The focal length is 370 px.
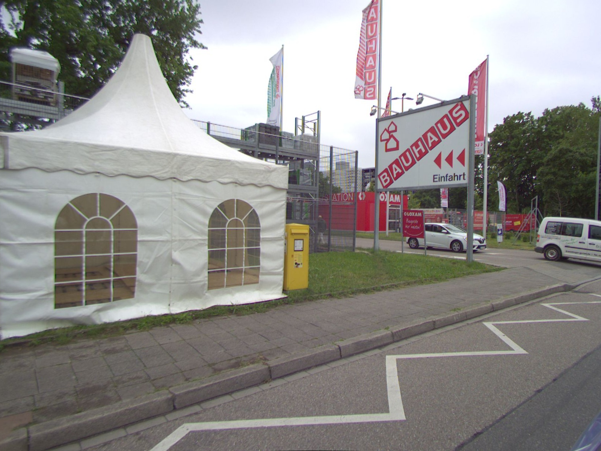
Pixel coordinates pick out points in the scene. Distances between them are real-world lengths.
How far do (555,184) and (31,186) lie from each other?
190ft

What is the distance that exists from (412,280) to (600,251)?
10.0 meters

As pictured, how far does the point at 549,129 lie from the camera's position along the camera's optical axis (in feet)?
199

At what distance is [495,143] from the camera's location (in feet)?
243

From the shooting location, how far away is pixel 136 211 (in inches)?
211

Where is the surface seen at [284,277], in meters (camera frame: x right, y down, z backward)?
(-0.29, 0.92, -6.92)

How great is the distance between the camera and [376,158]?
50.0ft

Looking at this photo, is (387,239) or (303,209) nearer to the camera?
(303,209)

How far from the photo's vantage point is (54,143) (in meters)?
4.79

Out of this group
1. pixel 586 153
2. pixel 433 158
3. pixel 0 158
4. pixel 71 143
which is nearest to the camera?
pixel 0 158

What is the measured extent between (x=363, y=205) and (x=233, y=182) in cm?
2810

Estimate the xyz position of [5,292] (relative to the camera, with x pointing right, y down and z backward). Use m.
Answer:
(-3.49, 0.76, -4.61)

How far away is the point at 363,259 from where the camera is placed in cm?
1172

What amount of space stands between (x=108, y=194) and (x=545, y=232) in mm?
16513

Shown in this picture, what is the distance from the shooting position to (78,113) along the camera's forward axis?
633 cm

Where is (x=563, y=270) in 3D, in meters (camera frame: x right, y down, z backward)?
(8.94, 1.46, -12.30)

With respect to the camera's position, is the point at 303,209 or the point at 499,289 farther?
the point at 303,209

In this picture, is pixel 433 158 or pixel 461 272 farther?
pixel 433 158

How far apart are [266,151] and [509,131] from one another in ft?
228

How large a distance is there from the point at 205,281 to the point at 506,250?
17.7m

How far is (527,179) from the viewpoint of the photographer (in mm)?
68891

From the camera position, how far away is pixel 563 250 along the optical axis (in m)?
14.9

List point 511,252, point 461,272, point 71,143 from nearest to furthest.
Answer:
point 71,143, point 461,272, point 511,252
